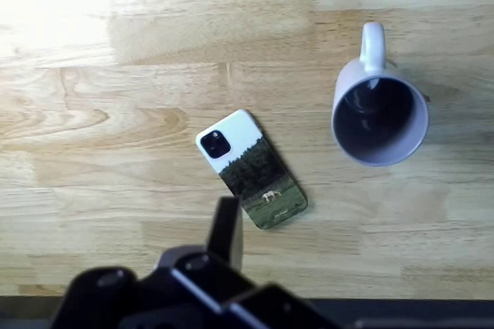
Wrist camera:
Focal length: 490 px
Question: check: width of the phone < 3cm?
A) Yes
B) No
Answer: B

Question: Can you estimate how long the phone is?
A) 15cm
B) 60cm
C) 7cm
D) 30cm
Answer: A

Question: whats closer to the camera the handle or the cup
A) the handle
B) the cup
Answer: A

